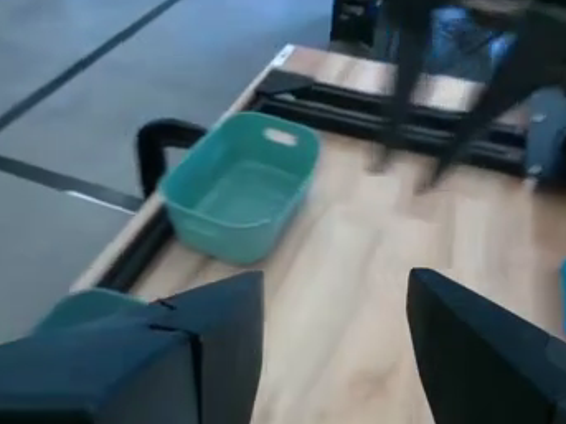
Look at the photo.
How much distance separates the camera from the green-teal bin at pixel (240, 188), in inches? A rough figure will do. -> 21 inches or so.
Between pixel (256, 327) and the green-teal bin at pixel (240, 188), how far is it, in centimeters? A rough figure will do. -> 45 centimeters or so.
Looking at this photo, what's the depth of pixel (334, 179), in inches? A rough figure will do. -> Roughly 22 inches.
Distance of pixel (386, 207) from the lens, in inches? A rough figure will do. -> Around 21 inches.
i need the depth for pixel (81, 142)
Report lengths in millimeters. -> Roughly 2008 millimeters from the viewpoint.
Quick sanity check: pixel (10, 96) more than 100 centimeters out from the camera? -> yes
